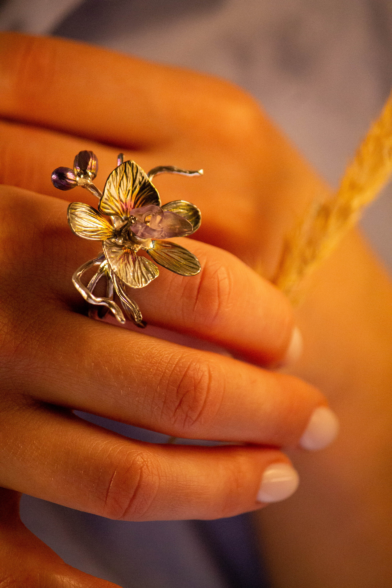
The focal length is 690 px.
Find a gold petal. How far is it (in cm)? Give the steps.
Position in the image: (127, 191)
Opposite edges: (99, 210), (147, 177)
Apparent size = sqrt((147 - 99)^2 + (210 - 177)^2) = 58 px
Actual size ≈ 1.4 cm
Distance from the camera = focal length * actual size / apparent size = 690 * 1.4 / 58 = 16.7 cm
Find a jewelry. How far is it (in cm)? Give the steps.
Position in the image: (127, 230)
Opposite edges: (90, 151), (145, 324)
Apparent size = sqrt((145 - 90)^2 + (324 - 151)^2) = 182 px
Actual size ≈ 4.3 cm
Distance from the camera = focal length * actual size / apparent size = 690 * 4.3 / 182 = 16.3 cm
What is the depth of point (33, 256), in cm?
17.7
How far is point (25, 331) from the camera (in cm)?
17.2
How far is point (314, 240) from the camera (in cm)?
20.4
